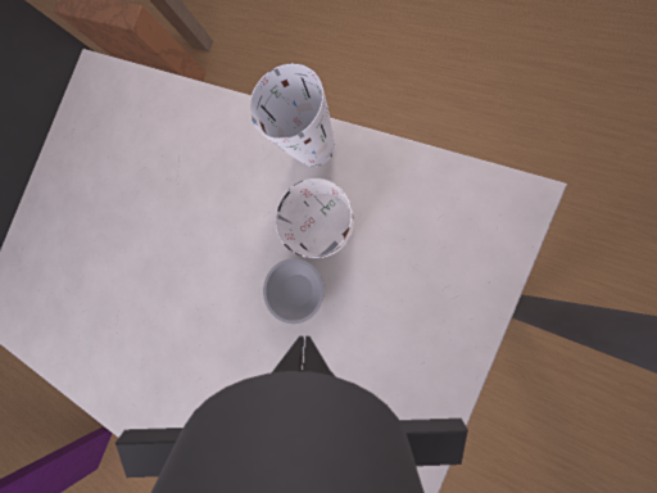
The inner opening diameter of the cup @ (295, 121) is 91mm.
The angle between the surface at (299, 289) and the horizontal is 0°.
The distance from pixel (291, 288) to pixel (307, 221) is 107mm.
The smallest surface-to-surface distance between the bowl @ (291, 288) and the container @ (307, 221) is 7mm.
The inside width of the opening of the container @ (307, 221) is 108mm.
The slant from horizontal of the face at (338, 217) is 0°.
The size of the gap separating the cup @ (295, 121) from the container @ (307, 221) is 31mm.
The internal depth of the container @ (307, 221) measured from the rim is 50mm.
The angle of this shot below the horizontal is 75°.
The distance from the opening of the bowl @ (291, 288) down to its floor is 22mm.
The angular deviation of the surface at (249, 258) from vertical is 90°.
